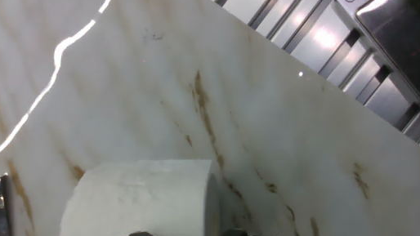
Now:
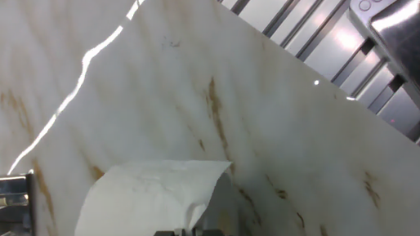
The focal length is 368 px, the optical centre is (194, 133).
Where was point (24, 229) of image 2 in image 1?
[1, 234]
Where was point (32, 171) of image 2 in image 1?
[7, 173]
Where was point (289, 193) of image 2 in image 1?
[279, 187]
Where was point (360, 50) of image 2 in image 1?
[346, 41]
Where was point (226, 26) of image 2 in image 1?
[211, 18]
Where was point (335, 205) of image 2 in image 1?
[325, 197]
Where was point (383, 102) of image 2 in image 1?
[370, 93]
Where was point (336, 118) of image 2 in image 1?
[324, 110]
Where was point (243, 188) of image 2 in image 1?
[232, 183]
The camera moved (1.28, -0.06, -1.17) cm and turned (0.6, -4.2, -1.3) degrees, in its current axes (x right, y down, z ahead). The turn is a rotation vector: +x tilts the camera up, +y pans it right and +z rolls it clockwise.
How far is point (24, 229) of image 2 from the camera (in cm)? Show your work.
In image 1: (1, 234)
Lens distortion: small
Without the rotation = (1, 234) rotated by (-0.6, 4.2, 1.3) degrees = (32, 231)
Disparity in x = 32 - 24 = 8 px, too small to triangulate
Depth ≈ 40.8 cm
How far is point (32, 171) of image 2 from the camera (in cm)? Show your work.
In image 1: (7, 173)
Lens distortion: small
Without the rotation = (7, 173) rotated by (-0.6, 4.2, 1.3) degrees = (39, 172)
Disparity in x = 39 - 32 = 7 px, too small to triangulate
Depth ≈ 41.3 cm
